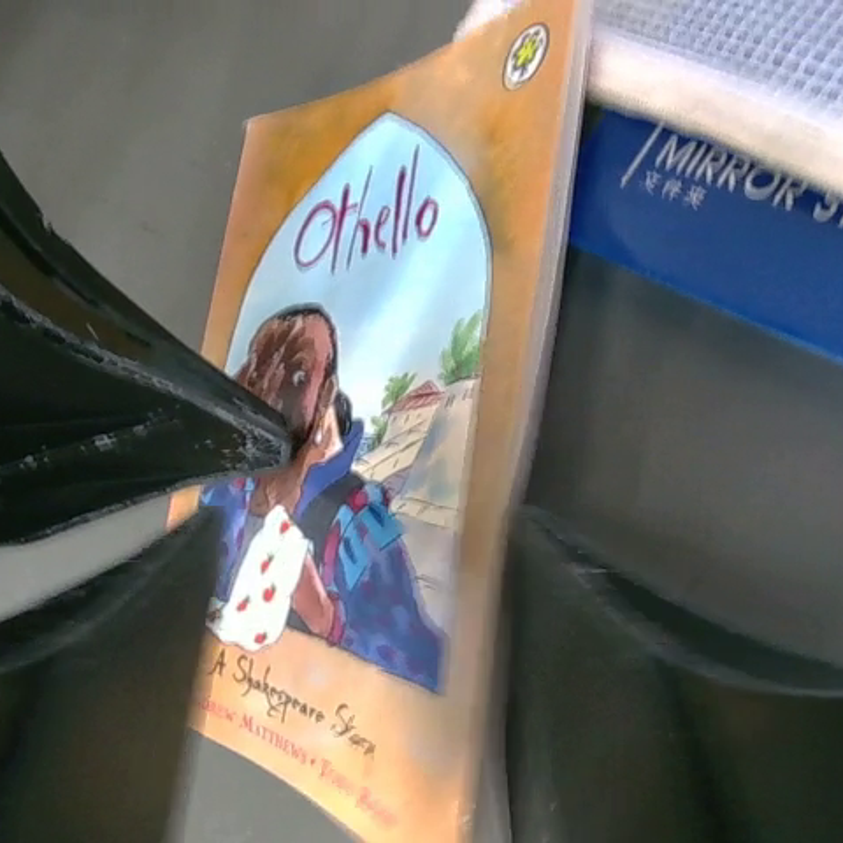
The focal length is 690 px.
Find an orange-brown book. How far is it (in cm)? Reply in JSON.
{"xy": [383, 308], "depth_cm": 18.1}
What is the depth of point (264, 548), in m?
0.198
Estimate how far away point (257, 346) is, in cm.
21.5
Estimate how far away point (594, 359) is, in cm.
15.8
